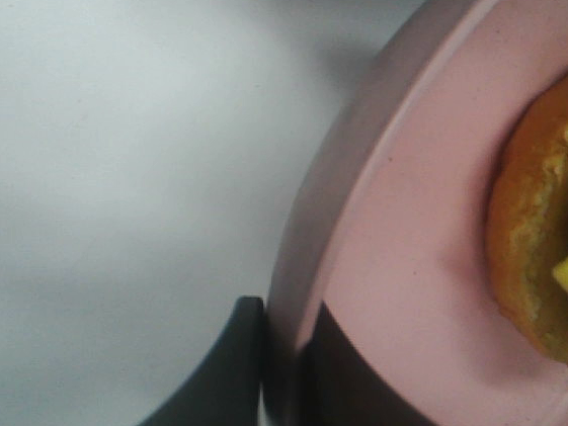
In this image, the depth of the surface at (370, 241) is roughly 12.0 cm.
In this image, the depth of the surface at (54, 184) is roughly 18.8 cm.
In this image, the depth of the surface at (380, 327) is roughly 12.9 cm.
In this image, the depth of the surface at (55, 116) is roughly 18.2 cm.
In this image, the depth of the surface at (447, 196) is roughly 13.3 cm.
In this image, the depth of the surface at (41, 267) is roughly 19.4 cm.
